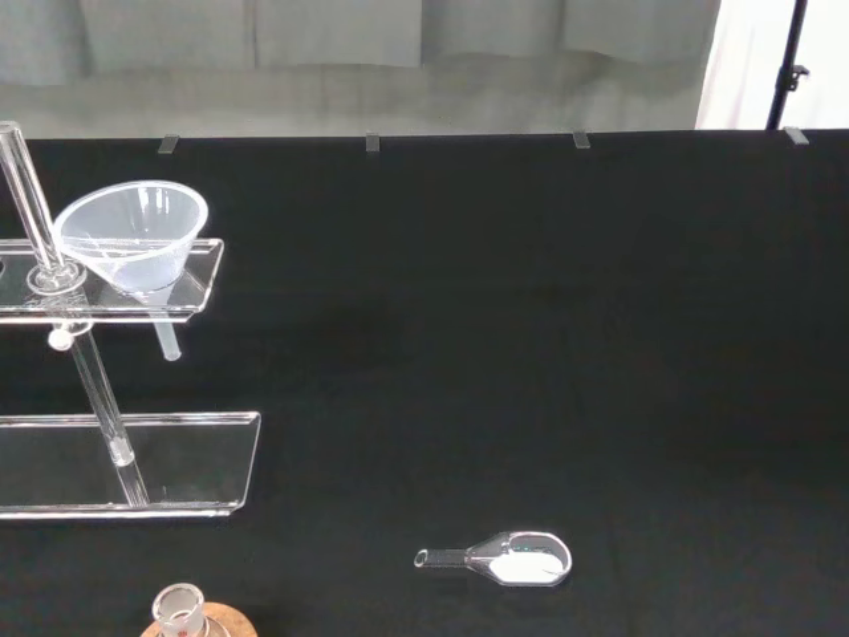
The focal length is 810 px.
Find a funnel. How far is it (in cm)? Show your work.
Pixel: (134, 236)
Opposite edges: (79, 199), (186, 256)
Size in pixels = sqrt((186 - 79)^2 + (256 - 199)^2) = 121 px
True size ≈ 7.7 cm
Distance from the camera = focal length * true size / size in pixels = 810 * 7.7 / 121 = 51.5 cm
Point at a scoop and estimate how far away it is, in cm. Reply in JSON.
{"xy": [511, 559], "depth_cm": 56.0}
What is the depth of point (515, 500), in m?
0.606
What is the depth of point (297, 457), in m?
0.637
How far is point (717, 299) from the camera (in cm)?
79.2
